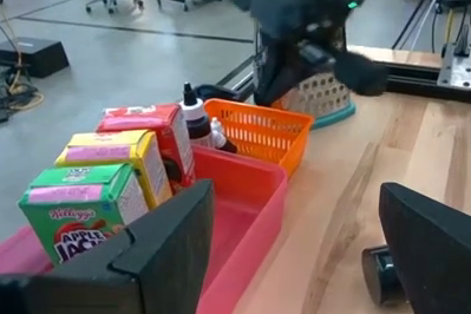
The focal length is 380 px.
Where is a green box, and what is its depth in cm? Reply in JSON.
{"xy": [83, 202], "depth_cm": 26.7}
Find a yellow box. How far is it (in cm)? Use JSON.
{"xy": [130, 145], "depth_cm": 31.2}
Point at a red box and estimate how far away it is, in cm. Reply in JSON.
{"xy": [161, 118], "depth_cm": 35.1}
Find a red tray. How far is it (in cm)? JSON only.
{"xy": [250, 180], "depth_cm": 39.2}
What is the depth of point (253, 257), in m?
0.327
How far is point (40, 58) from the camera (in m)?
2.868
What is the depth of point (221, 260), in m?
0.363
